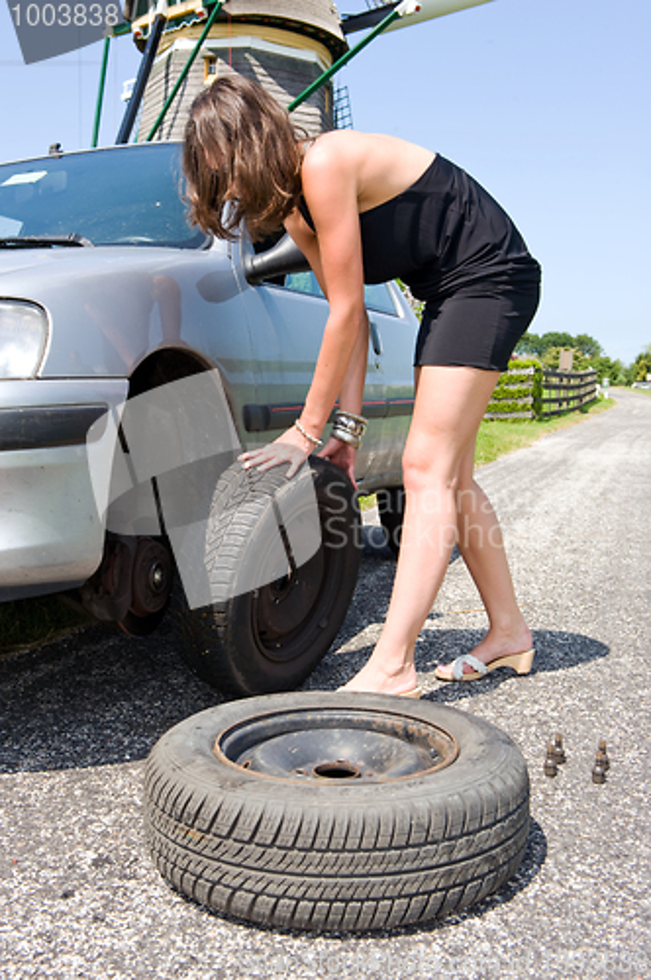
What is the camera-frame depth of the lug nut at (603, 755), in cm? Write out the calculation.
Edge pixels: (604, 739), (604, 770)
True size parallel to the image plane: about 7.8 cm
Size in the image = 770 - 739 = 31 px
Focal length: about 800 px
Depth = focal length * true size / size in the image = 800 * 7.8 / 31 = 201.3 cm
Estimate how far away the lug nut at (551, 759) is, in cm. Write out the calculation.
Edge pixels: (550, 742), (550, 777)
True size parallel to the image plane: about 8.9 cm
Size in the image = 777 - 742 = 35 px
Depth = focal length * true size / size in the image = 800 * 8.9 / 35 = 203.4 cm
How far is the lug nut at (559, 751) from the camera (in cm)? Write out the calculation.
Edge pixels: (555, 733), (560, 764)
True size parallel to the image plane: about 8.0 cm
Size in the image = sqrt((560 - 555)^2 + (764 - 733)^2) = 31 px
Depth = focal length * true size / size in the image = 800 * 8.0 / 31 = 206.5 cm
